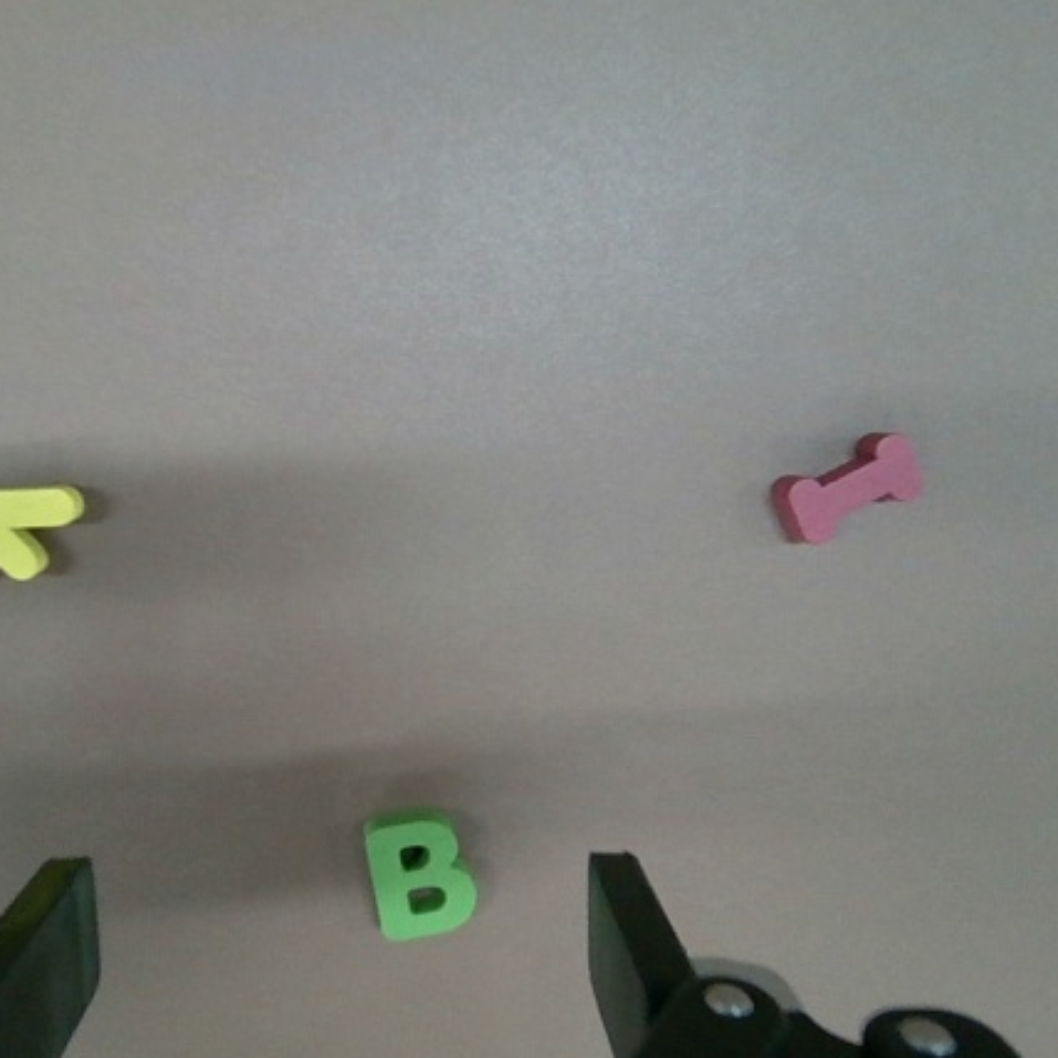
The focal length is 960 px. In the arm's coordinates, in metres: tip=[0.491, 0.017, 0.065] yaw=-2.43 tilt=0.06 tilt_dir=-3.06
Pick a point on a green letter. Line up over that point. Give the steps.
Green letter: pixel (426, 888)
Going straight down, the gripper lands at: (344, 733)
Offset right in the image ≈ 0.019 m
Offset up in the image ≈ -0.042 m
Image right, in the arm's axes = (cos(yaw), sin(yaw)) = (cos(-2.43), sin(-2.43)) = (-0.757, -0.653)
Image up, in the arm's axes = (-sin(yaw), cos(yaw)) = (0.653, -0.757)
Move = offset right × image right + offset up × image up = 0.019 × (-0.757, -0.653) + (-0.042) × (0.653, -0.757) = (-0.042, 0.019) m
Target = tip + move = (0.491, 0.017) + (-0.042, 0.019) = (0.449, 0.036) m
Distance to move = √((-0.042)² + 0.019²) = 0.046 m
Lined up to begin with (within 0.02 m)? 0.046 ≥ 0.02, so no
